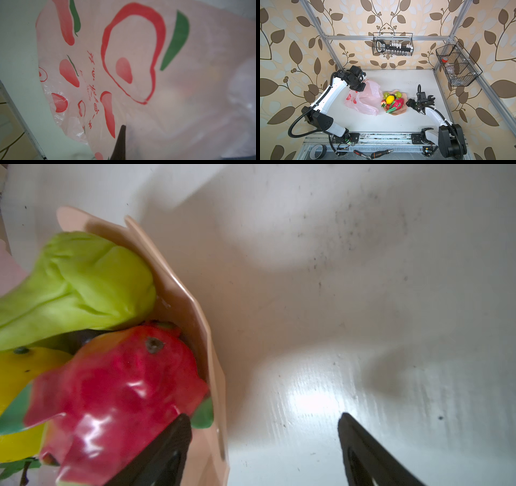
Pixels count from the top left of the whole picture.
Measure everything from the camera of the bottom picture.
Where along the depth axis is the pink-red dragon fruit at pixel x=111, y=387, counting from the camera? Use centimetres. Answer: About 9.6 centimetres
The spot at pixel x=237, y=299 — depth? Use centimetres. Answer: About 13.8 centimetres
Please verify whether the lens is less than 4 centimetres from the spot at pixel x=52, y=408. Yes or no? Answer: No
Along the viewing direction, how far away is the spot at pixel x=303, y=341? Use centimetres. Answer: About 12.2 centimetres
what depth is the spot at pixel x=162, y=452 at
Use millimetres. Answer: About 72 millimetres
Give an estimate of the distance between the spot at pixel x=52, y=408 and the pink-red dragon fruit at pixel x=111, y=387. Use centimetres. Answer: About 3.1 centimetres
